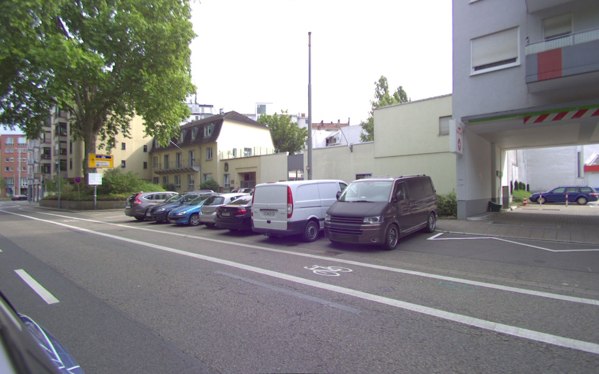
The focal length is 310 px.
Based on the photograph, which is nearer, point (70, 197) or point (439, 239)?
point (439, 239)

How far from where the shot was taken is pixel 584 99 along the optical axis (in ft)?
31.9

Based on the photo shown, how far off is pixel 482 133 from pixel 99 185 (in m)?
31.9

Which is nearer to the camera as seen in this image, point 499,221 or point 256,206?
point 256,206

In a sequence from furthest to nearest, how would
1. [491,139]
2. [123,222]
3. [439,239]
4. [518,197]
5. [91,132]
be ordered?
[91,132], [518,197], [123,222], [491,139], [439,239]

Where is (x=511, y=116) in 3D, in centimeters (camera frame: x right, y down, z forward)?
(795, -248, 1144)

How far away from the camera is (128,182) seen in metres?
30.0

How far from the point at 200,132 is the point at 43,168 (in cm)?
3151

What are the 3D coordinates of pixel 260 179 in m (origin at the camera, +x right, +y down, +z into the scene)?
(-3.78, -0.75, 34.36)

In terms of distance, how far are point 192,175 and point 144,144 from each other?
13631 millimetres

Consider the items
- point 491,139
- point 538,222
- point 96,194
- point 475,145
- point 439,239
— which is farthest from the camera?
point 96,194

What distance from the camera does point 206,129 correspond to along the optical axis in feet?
136

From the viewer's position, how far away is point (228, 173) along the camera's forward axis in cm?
3811

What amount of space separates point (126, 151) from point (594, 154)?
2689 inches

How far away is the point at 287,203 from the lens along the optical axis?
897 centimetres

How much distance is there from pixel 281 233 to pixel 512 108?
9141 millimetres

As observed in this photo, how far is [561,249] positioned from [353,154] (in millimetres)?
19495

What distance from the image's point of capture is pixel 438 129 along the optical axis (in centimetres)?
2191

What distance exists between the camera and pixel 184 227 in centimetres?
1410

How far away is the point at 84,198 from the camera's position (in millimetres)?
29463

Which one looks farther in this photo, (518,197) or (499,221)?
(518,197)

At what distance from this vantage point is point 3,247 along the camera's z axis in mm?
8713

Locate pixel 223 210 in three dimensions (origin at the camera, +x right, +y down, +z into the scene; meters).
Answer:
(-2.54, 0.86, 11.16)
